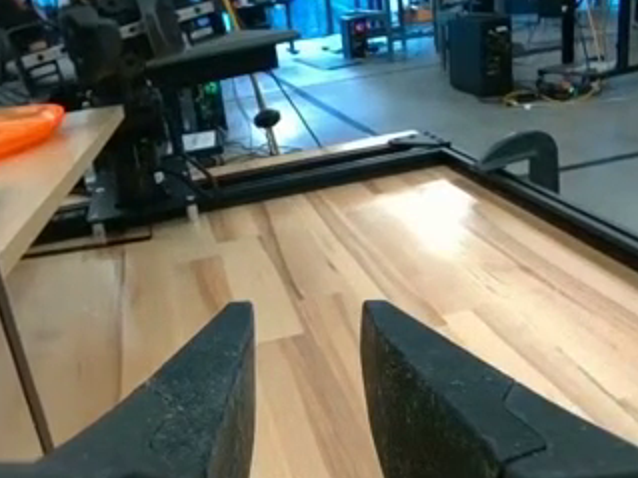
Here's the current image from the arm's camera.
Determine whether the point at (605, 5) or the point at (141, 311) is closer to the camera.

Weighing the point at (605, 5) against the point at (141, 311) for camera distance, the nearer is the point at (141, 311).

Looking at this photo, is the point at (421, 275) farther from the camera than the point at (459, 471)?

yes

What distance is the point at (133, 187) from the camera at? Report lengths in mm. No need to be exact.

The camera is separated from the point at (133, 187) by 727 mm.

depth of the point at (325, 127)
Report lengths in mm. No need to be exact.

From the viewpoint of this photo, the point at (325, 127) is 4123 mm away.

